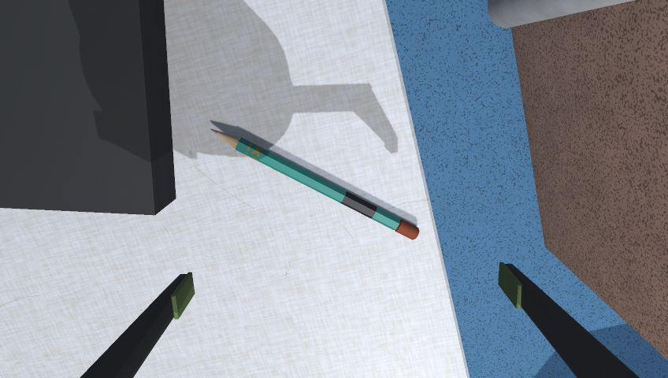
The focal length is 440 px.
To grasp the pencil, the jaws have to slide left.
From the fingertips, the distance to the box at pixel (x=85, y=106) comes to 16.4 cm.
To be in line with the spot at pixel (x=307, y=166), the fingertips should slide 2.1 cm to the left.
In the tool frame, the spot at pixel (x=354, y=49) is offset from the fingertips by 0.7 cm to the right, 8.1 cm up and 11.4 cm forward.
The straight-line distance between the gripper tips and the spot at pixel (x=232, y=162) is 13.4 cm.
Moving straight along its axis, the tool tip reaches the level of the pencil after 10.8 cm.
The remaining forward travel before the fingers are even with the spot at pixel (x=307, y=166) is 11.5 cm.
